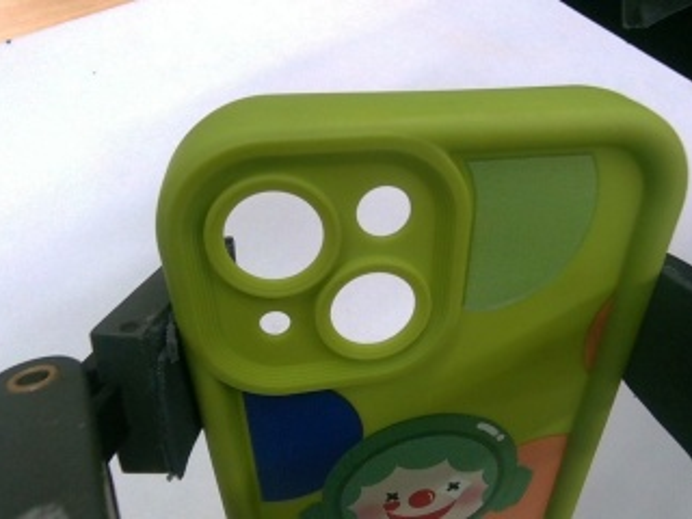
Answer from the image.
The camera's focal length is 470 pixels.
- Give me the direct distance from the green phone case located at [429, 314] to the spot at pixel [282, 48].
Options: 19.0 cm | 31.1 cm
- 31.1 cm
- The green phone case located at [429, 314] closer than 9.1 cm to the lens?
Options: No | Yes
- Yes
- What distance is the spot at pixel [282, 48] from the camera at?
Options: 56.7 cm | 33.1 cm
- 33.1 cm
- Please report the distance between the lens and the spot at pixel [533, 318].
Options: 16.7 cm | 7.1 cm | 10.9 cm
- 7.1 cm
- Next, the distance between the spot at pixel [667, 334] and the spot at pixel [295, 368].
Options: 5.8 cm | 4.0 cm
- 5.8 cm
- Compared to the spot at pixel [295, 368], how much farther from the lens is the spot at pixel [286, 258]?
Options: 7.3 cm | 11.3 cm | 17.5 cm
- 17.5 cm
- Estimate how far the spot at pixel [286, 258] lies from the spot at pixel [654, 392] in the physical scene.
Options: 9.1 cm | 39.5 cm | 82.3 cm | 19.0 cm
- 19.0 cm
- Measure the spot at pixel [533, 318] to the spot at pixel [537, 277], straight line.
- 0.7 cm
